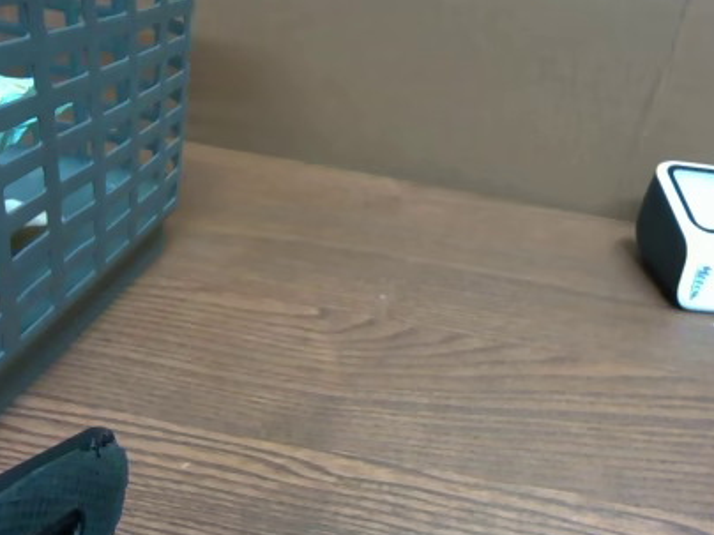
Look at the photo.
My fingers reach the grey basket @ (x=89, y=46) once I move fifteen centimetres left, four centimetres up and twenty-one centimetres forward.
